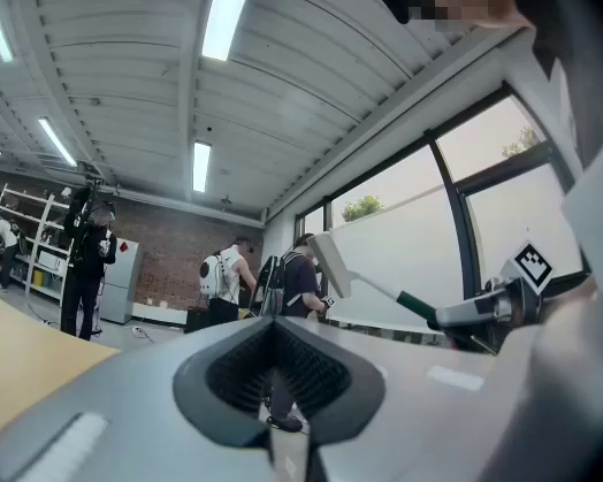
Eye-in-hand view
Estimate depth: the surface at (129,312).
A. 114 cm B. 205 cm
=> B. 205 cm
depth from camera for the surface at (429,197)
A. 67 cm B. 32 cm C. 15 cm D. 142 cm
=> D. 142 cm
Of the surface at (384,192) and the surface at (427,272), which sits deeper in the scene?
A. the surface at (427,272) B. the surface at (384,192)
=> B. the surface at (384,192)
